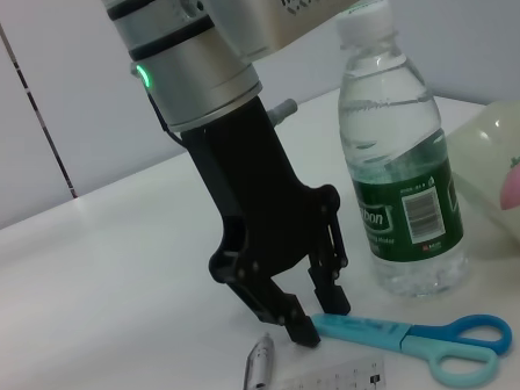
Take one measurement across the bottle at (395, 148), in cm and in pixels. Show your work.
Actual size ≈ 5.7 cm
Endpoints: (346, 161), (444, 137)
Size in pixels = sqrt((444 - 346)^2 + (161 - 137)^2) = 101 px
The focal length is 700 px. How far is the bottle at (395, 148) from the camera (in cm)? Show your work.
Distance from the camera = focal length * actual size / size in pixels = 700 * 5.7 / 101 = 39.5 cm
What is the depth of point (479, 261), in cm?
45.7
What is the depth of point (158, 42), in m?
0.328
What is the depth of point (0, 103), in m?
0.770
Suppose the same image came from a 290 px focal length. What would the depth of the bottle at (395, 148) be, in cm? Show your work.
Distance from the camera = focal length * actual size / size in pixels = 290 * 5.7 / 101 = 16.4 cm
